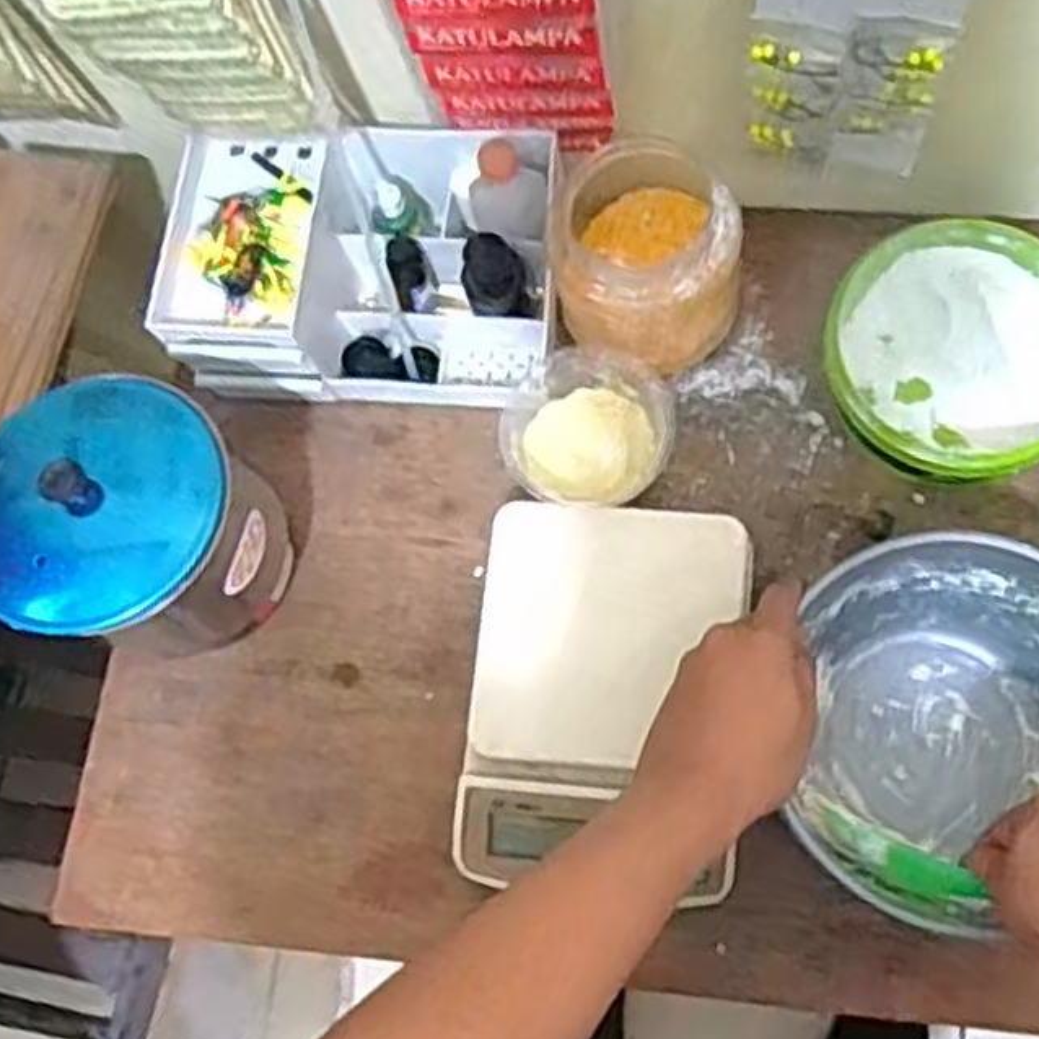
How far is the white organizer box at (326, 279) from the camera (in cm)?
71.9
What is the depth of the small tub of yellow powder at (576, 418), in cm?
70.4
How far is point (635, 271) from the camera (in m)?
0.648
